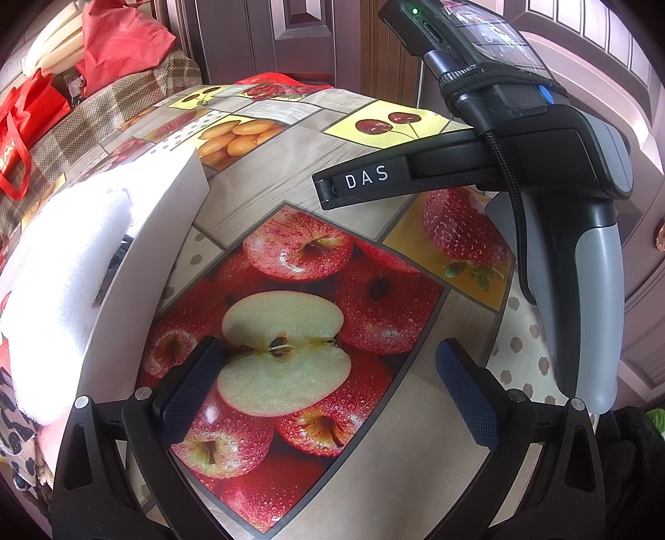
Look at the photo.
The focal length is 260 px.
**Question:** From the camera's point of view, which is nearer: pixel (298, 143) or pixel (376, 250)? Format: JSON
**Answer:** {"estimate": "pixel (376, 250)"}

**Question:** Please tell me the depth of pixel (119, 324) as seen from the camera. Give it in centimetres. Format: JSON
**Answer:** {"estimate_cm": 8.7}

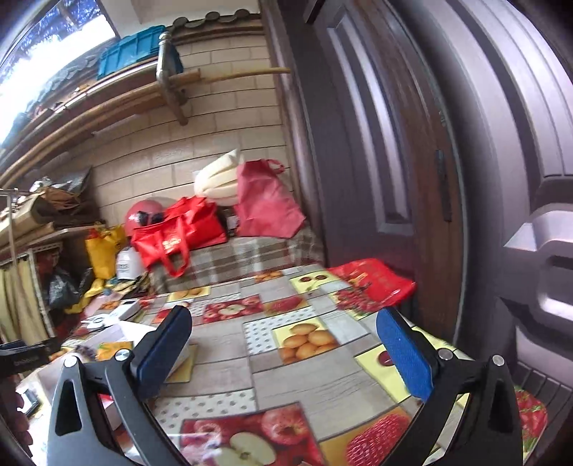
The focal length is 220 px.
**Question:** From the camera's point of view, which is nearer: pixel (196, 127) or pixel (187, 306)? Format: JSON
**Answer:** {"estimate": "pixel (187, 306)"}

**Question:** Please tell me the depth of pixel (189, 81) as seen from the camera. Give it in centimetres. Format: JSON
**Answer:** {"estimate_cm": 68.5}

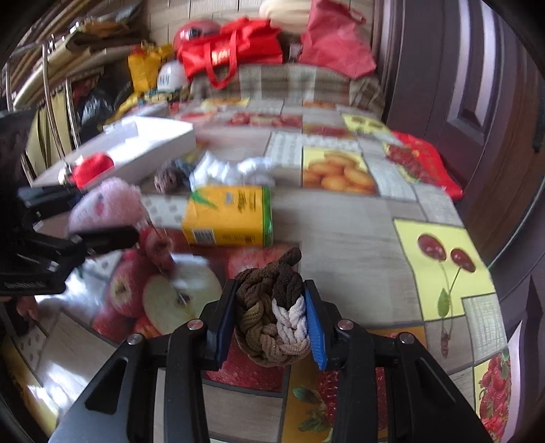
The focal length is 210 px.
**Question:** From the camera's point of view, which is nearer: pixel (134, 80) or pixel (389, 170)? Format: JSON
**Answer:** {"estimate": "pixel (389, 170)"}

**Question:** Please tell me the depth of pixel (101, 306) as seen from the camera. Give it in centimetres. Format: JSON
**Answer:** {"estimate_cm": 12.3}

